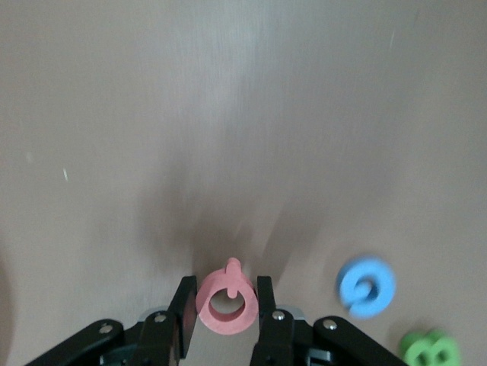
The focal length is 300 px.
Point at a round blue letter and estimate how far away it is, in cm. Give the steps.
Position in the image: (365, 286)
Edge pixels: (357, 258), (377, 314)
Size in the image = sqrt((377 - 357)^2 + (314 - 258)^2) = 59 px
Physical size: about 3.5 cm
Distance from the camera = focal length * physical size / size in the image = 300 * 3.5 / 59 = 17.8 cm
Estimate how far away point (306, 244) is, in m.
0.172
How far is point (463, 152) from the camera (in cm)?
17.5
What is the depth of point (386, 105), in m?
0.169
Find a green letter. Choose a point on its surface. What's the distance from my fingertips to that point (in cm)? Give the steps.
Where the fingertips would meet: at (225, 291), depth: about 16.4 cm
Green letter: at (430, 351), depth: about 17.5 cm
Forward = object depth - fingertip depth = 17.5 - 16.4 = 1.1 cm
Right of the fingertips: about 12.2 cm
Down from the fingertips: about 4.0 cm
Total distance = sqrt(forward^2 + right^2 + down^2) = sqrt(1.1^2 + 12.2^2 + 4.0^2) = 12.9 cm
